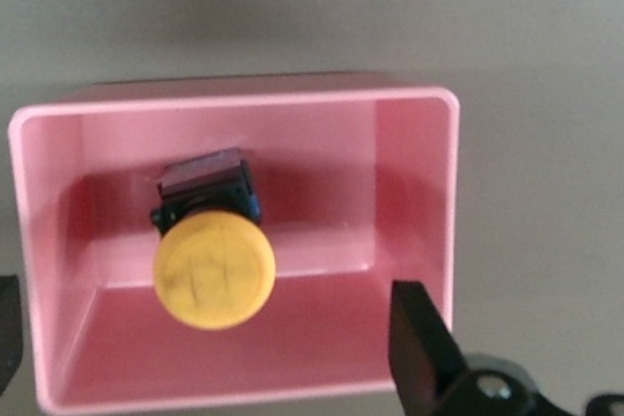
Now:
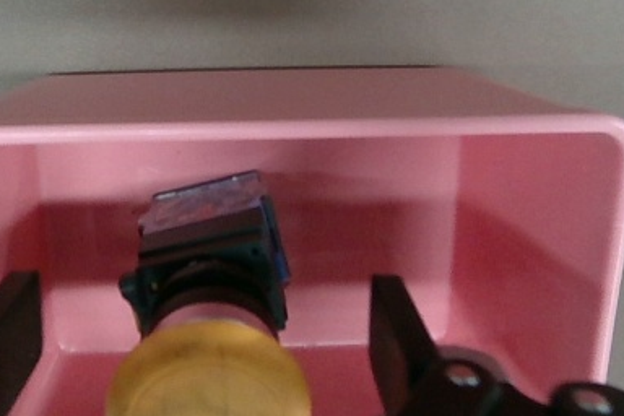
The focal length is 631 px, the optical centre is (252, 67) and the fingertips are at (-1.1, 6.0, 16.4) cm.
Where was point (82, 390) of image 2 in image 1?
[115, 310]
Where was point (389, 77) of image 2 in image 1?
[321, 77]
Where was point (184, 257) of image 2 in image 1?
[191, 195]
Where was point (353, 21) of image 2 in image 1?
[299, 44]
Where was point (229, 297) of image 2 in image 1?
[224, 209]
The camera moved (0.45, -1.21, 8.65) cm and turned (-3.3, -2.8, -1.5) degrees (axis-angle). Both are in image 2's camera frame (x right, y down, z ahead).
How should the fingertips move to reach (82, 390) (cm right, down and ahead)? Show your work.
Same point in image 1: (115, 310)
Lens distortion: small
With the camera's turn undone = (115, 310) rotated by (3.3, 2.8, 1.5) degrees = (144, 264)
Shift in y = 264 − 390 = -126 px
Pixels from centre = 264 − 67 = 197 px
Depth = (focal length × move down − pixels from centre × move ahead) / shift = (631 × (-1.21) − 197 × 8.65) / (-126) = (-763.51 − 1704.05) / (-126) = -2467.56 / (-126) = 19.6 cm
Right of the camera = (x − centre x) × depth / focal length = (82 − 252) × 19.6 / 631 = -5.3 cm
Down from the camera = (y − centre y) × depth / focal length = (390 − 67) × 19.6 / 631 = 10.0 cm
From the fingertips = (right, down, depth) − fingertips = (-5.3, 10.0, 19.6) − (-1.1, 6.0, 16.4) = (-4.2, 4.0, 3.2) cm
Is that point where the fingertips would close? no
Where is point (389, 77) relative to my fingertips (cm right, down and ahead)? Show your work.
Same point in image 1: (321, 77)
Lens distortion: small
With the camera's turn undone = (321, 77) rotated by (3.3, 2.8, 1.5) degrees = (353, 43)
Shift in x = 353 − 389 = -36 px
Pixels from centre = 353 − 252 = 101 px
Depth = (focal length × move right − pixels from centre × move ahead) / shift = (631 × 0.45 − 101 × 8.65) / (-36) = (283.95 − 873.65) / (-36) = -589.7 / (-36) = 16.4 cm
Right of the camera = (x − centre x) × depth / focal length = (389 − 252) × 16.4 / 631 = 3.6 cm
Down from the camera = (y − centre y) × depth / focal length = (77 − 67) × 16.4 / 631 = 0.3 cm
From the fingertips = (right, down, depth) − fingertips = (3.6, 0.3, 16.4) − (-1.1, 6.0, 16.4) = (4.7, -5.7, 0.0) cm
Is that point where the fingertips would close? no
